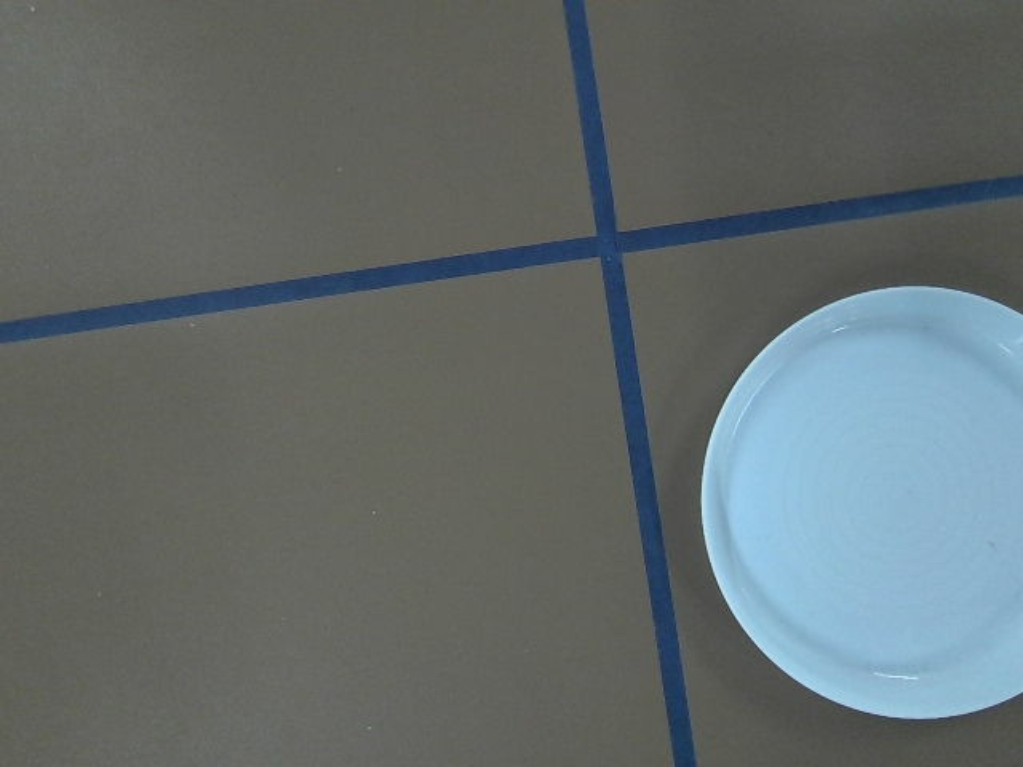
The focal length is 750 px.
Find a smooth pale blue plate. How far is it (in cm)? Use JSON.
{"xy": [865, 464], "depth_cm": 34.6}
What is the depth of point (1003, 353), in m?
0.34
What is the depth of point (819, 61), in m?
0.36
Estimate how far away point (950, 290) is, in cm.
34.0
